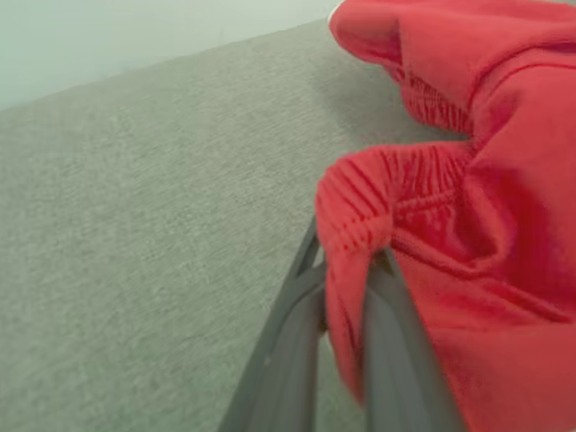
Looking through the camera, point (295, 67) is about 24.8 centimetres away.
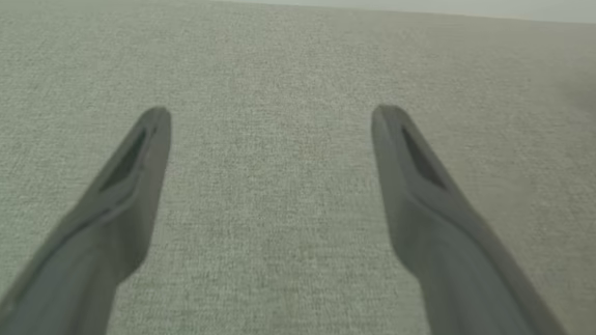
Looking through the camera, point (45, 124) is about 25.3 centimetres away.
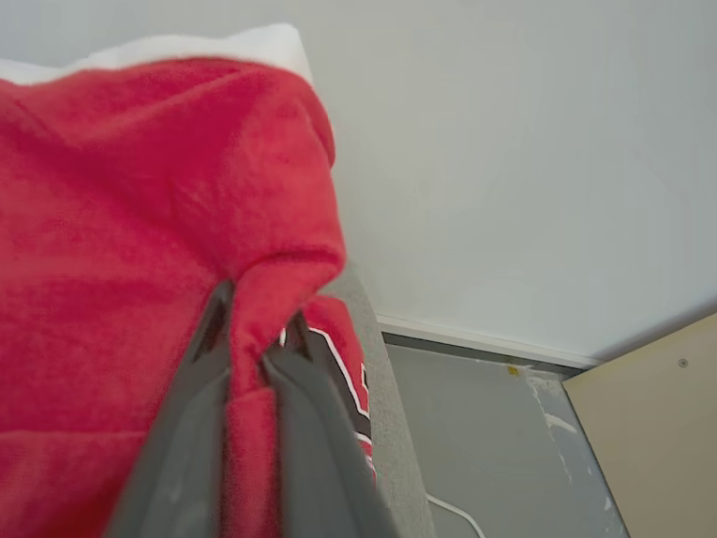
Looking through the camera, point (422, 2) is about 33.7 centimetres away.
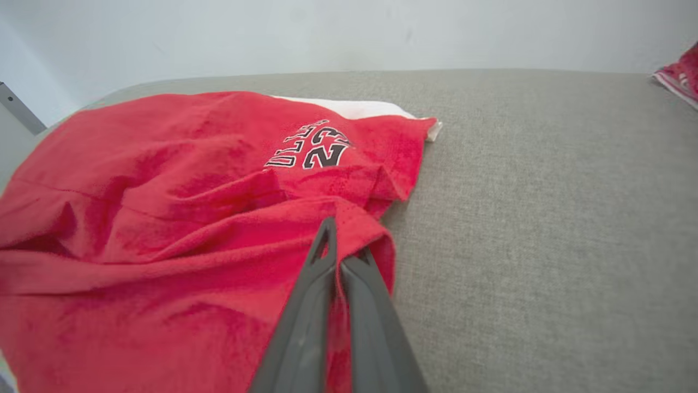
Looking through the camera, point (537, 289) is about 11.4 centimetres away.
